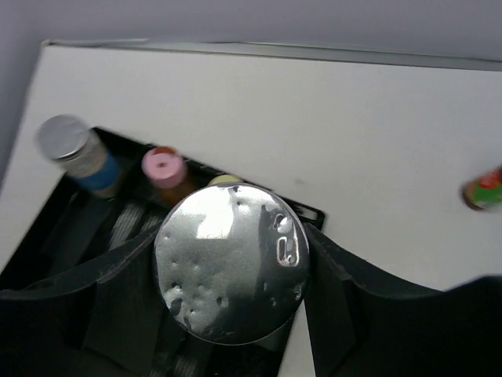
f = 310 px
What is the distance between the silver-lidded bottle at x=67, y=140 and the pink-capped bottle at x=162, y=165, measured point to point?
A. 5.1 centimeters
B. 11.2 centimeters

B

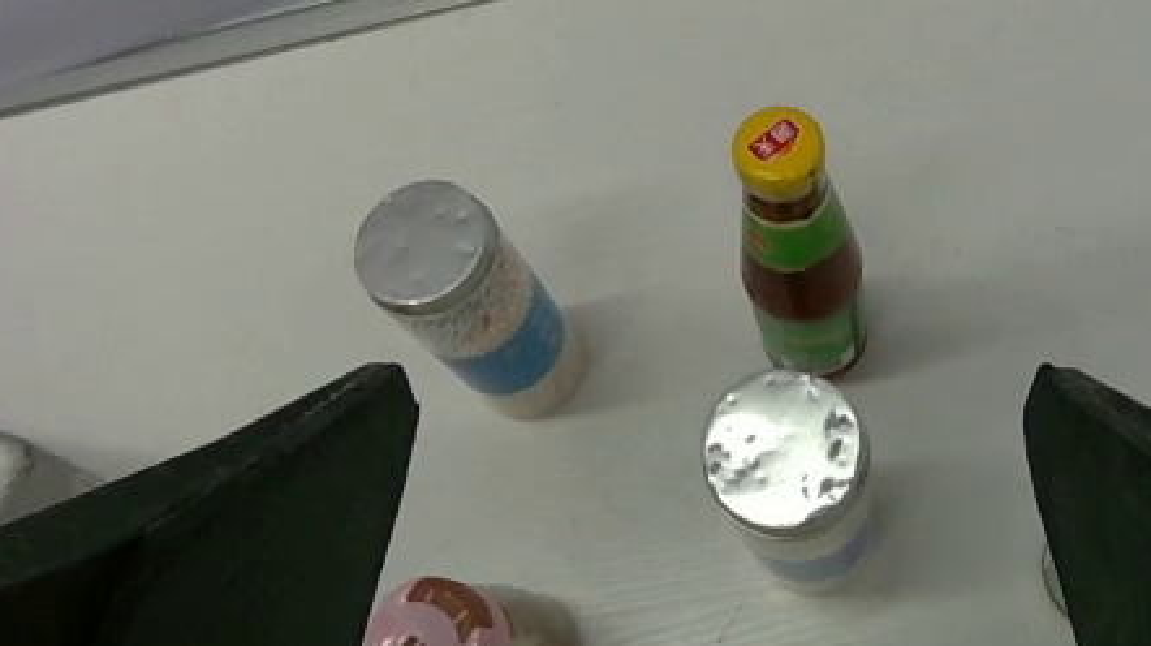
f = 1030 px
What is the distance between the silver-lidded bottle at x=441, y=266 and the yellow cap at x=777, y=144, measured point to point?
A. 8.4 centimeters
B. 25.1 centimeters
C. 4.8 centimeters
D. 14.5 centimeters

D

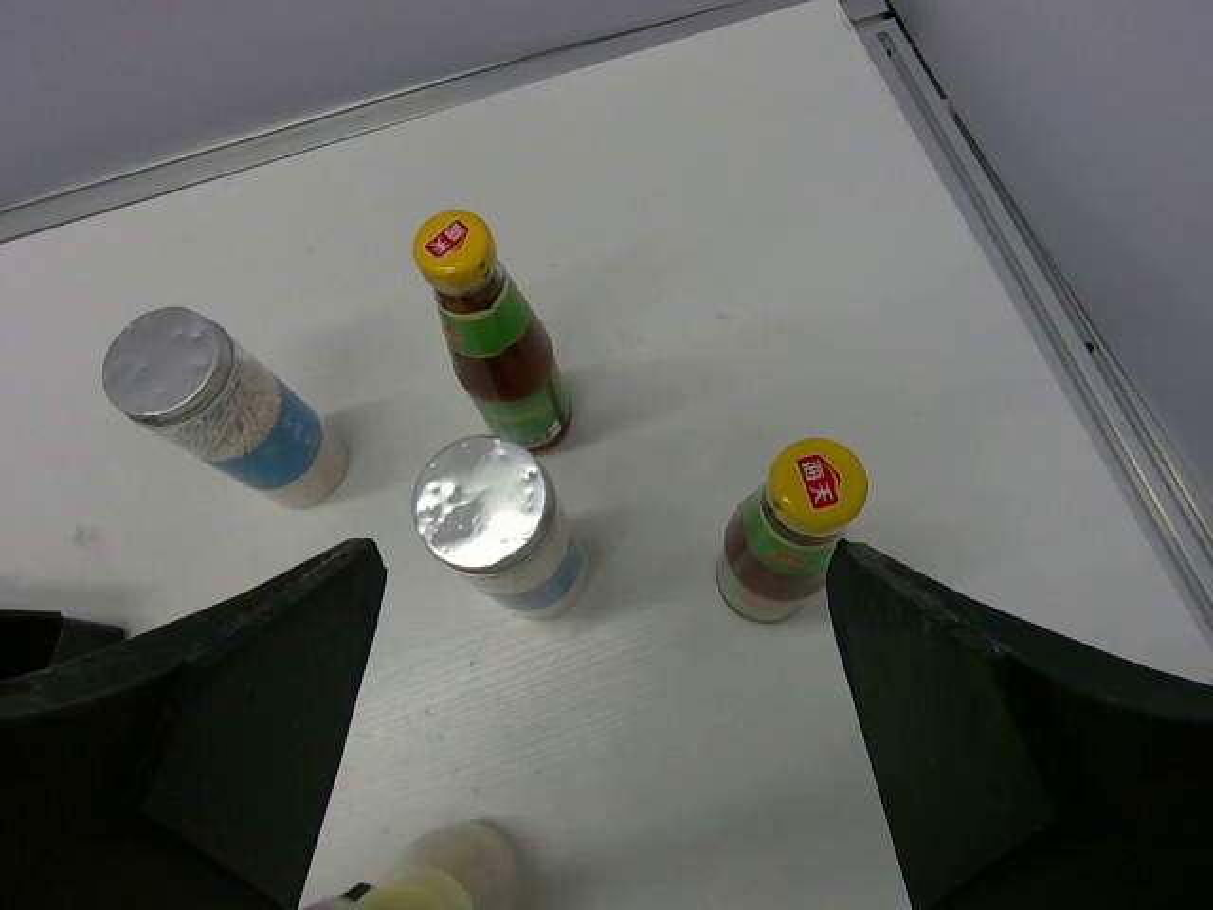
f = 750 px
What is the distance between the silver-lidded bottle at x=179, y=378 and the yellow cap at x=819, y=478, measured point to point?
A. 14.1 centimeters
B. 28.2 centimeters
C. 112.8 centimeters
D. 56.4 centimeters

B

